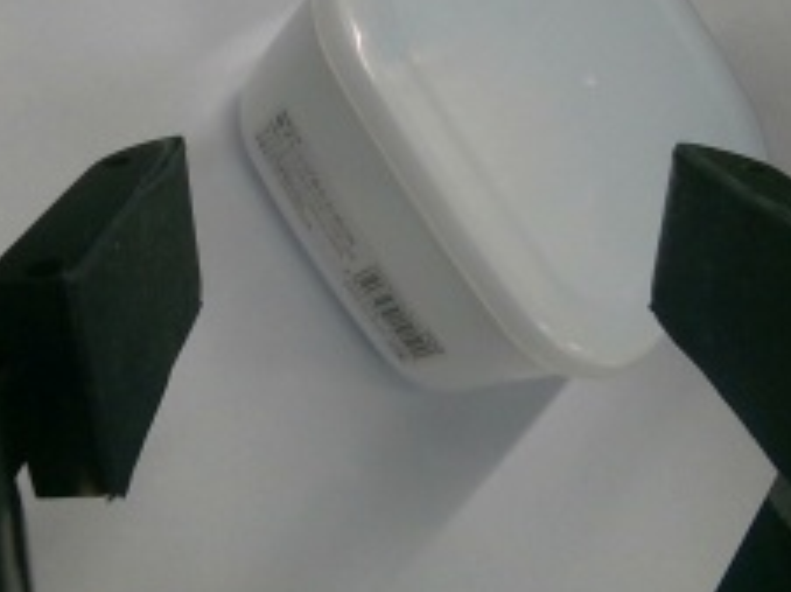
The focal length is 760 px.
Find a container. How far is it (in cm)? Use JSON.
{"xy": [488, 75], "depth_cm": 16.6}
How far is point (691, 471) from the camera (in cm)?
25.3
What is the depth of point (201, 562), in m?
0.161
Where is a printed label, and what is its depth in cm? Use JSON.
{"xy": [330, 225], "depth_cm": 18.0}
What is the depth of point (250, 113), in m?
0.188
